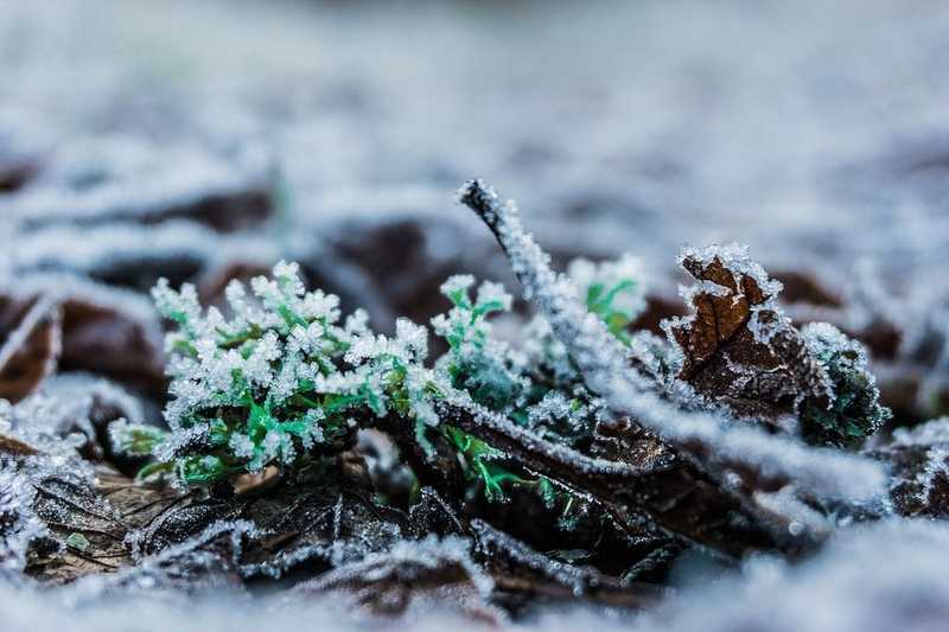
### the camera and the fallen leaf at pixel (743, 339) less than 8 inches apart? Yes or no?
Yes

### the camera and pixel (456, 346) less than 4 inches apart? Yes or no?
No

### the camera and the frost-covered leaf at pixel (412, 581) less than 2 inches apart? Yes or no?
No

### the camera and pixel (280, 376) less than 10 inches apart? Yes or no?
Yes

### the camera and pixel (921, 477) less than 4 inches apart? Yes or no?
No

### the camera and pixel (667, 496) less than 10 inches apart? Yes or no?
Yes

